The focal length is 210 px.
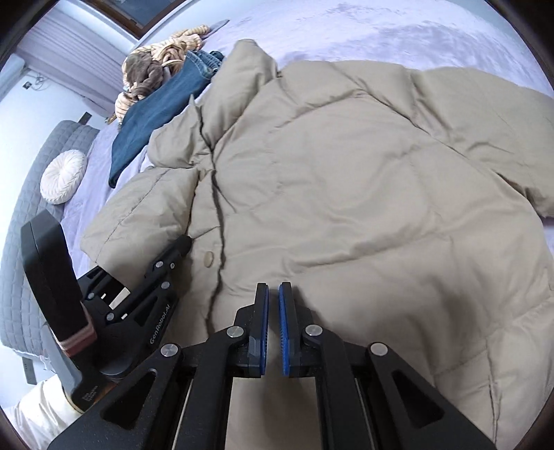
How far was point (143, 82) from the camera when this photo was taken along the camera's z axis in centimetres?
45.0

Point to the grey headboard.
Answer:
(20, 242)

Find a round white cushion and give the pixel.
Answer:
(64,176)

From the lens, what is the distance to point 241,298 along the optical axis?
138 mm

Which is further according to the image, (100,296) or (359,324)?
(100,296)

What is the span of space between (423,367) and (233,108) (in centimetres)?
25.6

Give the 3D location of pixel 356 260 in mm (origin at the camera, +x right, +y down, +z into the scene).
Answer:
(49, 15, 113)

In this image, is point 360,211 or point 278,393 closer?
point 278,393

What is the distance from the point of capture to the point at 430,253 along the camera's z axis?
0.09 meters

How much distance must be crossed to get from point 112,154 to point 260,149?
0.62m

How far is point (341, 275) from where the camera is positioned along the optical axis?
0.11 metres

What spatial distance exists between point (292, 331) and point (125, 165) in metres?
0.57

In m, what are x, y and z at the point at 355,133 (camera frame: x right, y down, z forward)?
(0.062, -0.074, 0.132)

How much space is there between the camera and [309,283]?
4.81 inches

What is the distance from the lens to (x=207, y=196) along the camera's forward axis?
196 millimetres

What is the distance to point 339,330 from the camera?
0.321 feet

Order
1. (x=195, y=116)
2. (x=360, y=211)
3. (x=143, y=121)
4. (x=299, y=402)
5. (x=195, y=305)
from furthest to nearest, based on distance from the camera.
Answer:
(x=143, y=121), (x=195, y=116), (x=195, y=305), (x=360, y=211), (x=299, y=402)

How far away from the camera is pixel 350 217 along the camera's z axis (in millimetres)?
124

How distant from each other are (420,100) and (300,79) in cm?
11.1
